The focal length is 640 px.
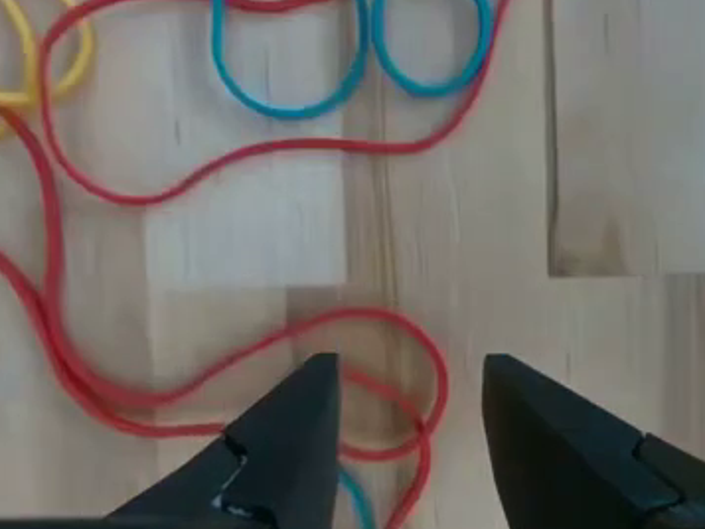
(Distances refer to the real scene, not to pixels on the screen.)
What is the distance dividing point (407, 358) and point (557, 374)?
3.3 centimetres

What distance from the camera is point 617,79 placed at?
0.137 m

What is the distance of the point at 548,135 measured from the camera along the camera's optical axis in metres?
0.138

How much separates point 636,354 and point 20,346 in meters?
0.136

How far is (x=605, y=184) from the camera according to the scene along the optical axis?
0.451 feet

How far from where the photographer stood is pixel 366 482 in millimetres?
141

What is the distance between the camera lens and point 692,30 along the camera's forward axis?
13.6 cm

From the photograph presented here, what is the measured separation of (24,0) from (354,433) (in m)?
0.118

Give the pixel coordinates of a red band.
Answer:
(439, 366)

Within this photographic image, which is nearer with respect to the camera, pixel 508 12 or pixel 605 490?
pixel 605 490

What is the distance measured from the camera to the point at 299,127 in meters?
0.139

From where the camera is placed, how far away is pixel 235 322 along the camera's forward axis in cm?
14.1

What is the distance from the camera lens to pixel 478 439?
0.461 feet

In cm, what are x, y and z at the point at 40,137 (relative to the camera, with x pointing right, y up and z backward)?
(-6.8, 2.8, -14.1)

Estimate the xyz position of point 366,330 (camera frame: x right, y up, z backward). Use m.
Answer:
(0.003, -0.014, -0.140)

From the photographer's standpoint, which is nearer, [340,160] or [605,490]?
[605,490]

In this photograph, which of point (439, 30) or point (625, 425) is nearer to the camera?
point (625, 425)

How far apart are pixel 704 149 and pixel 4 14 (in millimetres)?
153
